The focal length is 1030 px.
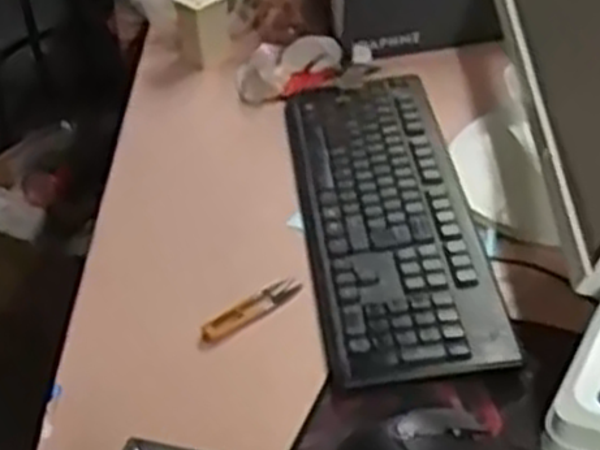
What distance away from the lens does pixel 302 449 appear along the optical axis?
0.771 meters

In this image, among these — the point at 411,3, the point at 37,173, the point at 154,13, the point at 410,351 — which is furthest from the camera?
the point at 37,173

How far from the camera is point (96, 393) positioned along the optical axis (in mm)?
823

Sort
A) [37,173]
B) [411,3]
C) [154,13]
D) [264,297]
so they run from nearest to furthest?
[264,297] → [411,3] → [154,13] → [37,173]

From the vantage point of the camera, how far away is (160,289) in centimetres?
88.3

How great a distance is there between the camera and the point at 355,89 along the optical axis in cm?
112.3

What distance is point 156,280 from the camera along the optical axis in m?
0.890

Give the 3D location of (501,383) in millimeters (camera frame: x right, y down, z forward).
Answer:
(156, 122, 794)

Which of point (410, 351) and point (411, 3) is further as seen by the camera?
point (411, 3)

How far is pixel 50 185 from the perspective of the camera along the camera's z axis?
1581 mm

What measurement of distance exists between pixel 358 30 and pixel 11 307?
83.1 cm

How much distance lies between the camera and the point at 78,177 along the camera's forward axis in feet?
5.205

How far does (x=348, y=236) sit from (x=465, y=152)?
175 millimetres

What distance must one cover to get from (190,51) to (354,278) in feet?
1.504

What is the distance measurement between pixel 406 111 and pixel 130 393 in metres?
0.425

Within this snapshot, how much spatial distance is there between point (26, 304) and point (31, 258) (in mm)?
93

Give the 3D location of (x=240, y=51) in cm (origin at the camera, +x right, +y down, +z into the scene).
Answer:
(-7.4, -21.4, 126.7)

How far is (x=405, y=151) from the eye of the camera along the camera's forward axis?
1024 millimetres

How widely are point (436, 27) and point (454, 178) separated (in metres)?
0.298

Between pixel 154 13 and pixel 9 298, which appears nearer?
pixel 154 13

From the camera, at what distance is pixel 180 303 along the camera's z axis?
0.879 meters

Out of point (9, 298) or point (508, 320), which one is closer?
point (508, 320)

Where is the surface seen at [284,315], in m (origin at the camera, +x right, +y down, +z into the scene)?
(-0.014, 0.079, 0.890)
